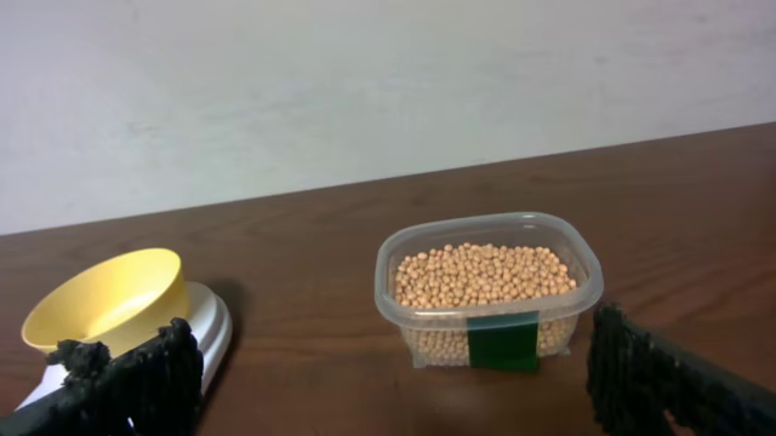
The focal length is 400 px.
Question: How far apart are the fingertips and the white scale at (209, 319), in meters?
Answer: The fingertips are 0.302 meters from the white scale at (209, 319).

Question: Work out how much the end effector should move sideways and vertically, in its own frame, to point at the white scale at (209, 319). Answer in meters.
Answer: In the end effector's frame, pointing the fingers straight at the white scale at (209, 319) calls for a shift of 0.157 meters to the left and 0.157 meters down.

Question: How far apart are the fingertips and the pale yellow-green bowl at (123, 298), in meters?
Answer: The fingertips are 0.372 meters from the pale yellow-green bowl at (123, 298).

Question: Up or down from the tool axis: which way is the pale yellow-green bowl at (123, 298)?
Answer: For pointing at the pale yellow-green bowl at (123, 298), the required vertical shift in the tool frame is down.

